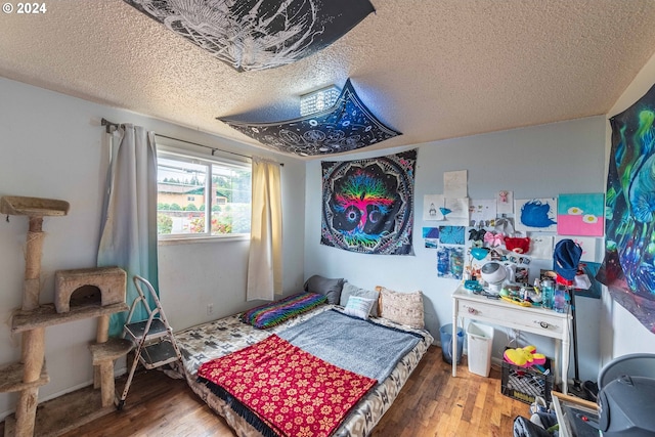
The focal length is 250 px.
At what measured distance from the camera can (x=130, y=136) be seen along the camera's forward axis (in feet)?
6.67

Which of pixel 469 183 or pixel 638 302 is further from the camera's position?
pixel 469 183

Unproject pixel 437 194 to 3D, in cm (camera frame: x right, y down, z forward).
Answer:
(119, -25, 264)

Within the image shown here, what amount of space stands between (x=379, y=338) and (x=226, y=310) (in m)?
1.72

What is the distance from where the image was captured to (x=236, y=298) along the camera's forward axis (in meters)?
2.92

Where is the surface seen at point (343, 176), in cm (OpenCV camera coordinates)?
(21, -56, 330)

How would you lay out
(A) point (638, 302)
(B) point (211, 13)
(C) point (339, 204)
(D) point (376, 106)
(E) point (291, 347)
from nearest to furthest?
(B) point (211, 13)
(A) point (638, 302)
(D) point (376, 106)
(E) point (291, 347)
(C) point (339, 204)

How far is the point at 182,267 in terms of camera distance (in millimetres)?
2447

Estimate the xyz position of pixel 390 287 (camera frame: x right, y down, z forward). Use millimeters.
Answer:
(758, 826, 2955)

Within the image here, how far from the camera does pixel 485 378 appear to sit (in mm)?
2107

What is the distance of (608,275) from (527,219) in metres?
0.68

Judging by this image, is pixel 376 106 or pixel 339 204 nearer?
pixel 376 106

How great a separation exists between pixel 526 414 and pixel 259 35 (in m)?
2.81

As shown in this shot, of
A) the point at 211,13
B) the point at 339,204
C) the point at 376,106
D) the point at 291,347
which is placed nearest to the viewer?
the point at 211,13

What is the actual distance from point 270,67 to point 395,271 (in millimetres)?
2423

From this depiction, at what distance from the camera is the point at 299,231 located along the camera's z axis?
12.1 feet

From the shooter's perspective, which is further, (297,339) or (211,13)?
(297,339)

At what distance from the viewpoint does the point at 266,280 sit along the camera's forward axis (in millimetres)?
2994

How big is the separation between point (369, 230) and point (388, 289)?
0.73 meters

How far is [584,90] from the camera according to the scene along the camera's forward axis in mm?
1581

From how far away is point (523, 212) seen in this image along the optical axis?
222 cm

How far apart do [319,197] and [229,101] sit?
1.92 m

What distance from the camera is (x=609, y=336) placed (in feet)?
5.74
